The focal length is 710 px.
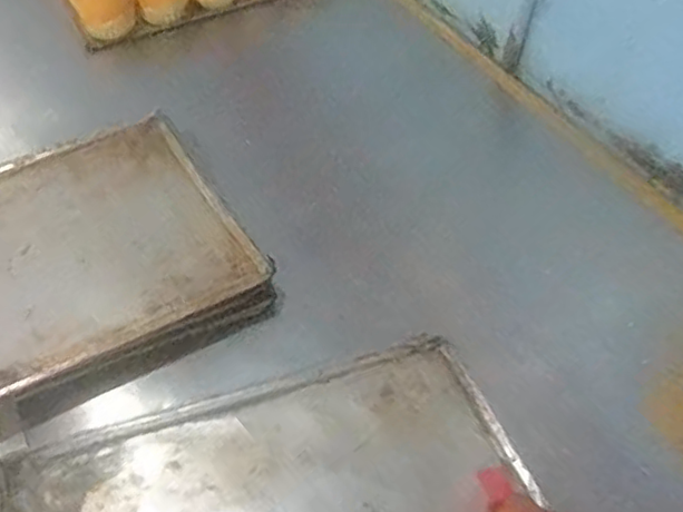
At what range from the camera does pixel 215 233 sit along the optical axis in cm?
79.9

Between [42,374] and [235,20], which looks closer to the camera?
[42,374]

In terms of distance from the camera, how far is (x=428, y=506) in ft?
2.120

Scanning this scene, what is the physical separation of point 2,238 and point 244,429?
369 mm

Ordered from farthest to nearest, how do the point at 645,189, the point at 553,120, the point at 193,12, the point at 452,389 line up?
the point at 193,12 → the point at 553,120 → the point at 645,189 → the point at 452,389

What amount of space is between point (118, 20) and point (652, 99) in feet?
2.587

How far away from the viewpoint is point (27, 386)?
0.653 m

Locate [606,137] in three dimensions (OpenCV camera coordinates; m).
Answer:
(0.334, -0.157, 0.992)

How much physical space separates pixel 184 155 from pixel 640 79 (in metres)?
0.576

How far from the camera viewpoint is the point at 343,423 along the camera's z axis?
0.690 metres

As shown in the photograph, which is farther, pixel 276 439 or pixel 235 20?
pixel 235 20

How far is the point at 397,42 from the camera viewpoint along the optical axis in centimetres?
116.9

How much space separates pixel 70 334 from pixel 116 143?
30.8 centimetres

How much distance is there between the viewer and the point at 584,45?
989 mm

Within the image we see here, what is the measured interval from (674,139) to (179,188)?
600 millimetres

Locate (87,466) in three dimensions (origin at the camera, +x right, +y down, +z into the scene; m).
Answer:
(-0.239, 0.196, 0.633)

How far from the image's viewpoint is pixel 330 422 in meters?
0.689

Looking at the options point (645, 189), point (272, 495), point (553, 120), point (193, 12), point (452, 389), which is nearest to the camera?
point (272, 495)

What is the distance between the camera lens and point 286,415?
27.11 inches

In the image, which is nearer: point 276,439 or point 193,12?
point 276,439

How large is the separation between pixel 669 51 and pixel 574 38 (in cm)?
12.5

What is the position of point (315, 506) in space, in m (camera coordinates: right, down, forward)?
(-0.028, 0.219, 0.627)

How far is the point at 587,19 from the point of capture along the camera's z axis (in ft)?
3.195
